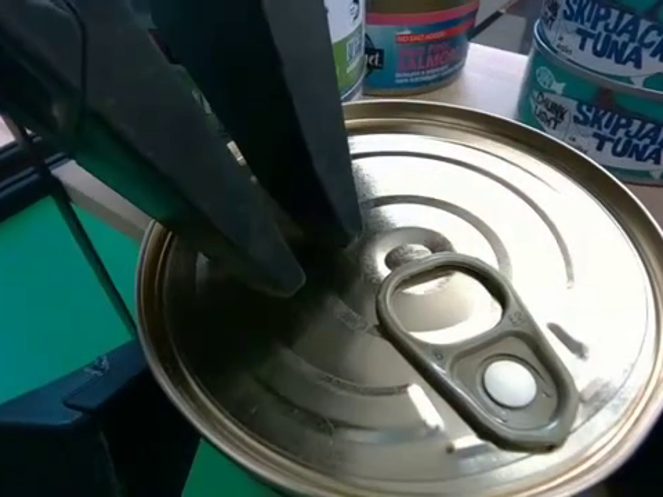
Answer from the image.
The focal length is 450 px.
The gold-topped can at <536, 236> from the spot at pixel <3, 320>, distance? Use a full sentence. The gold-topped can at <536, 236> and the spot at pixel <3, 320> sit about 36.2 centimeters from each other.
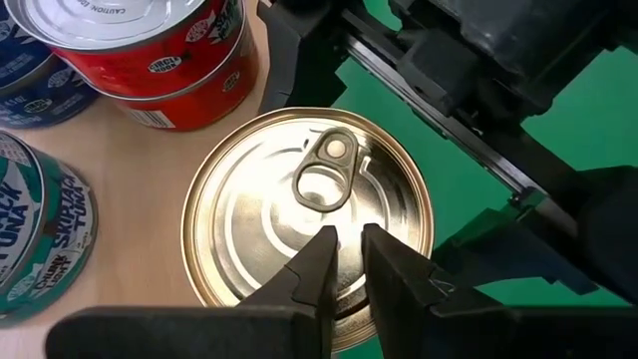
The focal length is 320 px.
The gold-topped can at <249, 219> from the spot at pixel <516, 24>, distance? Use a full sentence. The gold-topped can at <249, 219> and the spot at pixel <516, 24> sit about 9.1 centimeters from each other.
